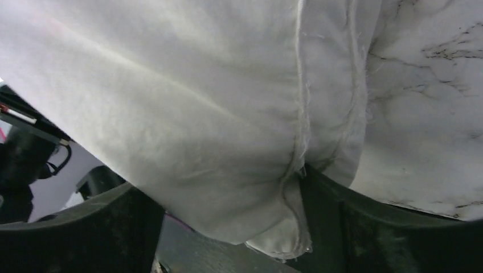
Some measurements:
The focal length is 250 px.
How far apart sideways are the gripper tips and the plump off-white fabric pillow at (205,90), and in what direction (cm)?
1.1 centimeters to the left
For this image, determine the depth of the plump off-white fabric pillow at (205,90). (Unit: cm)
10.5 centimeters
